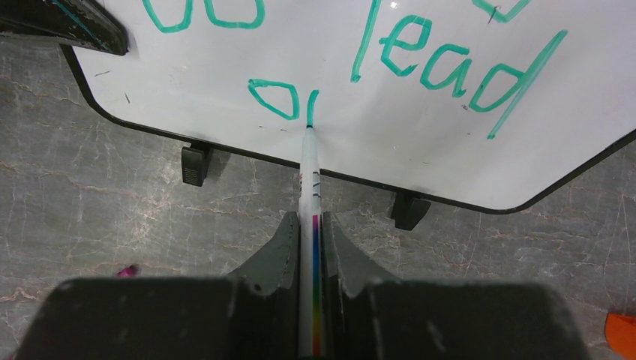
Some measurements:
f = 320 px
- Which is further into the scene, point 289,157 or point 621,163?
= point 621,163
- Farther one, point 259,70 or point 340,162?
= point 340,162
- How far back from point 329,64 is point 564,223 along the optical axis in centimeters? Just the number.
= 11.2
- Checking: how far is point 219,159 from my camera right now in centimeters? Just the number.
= 23.5
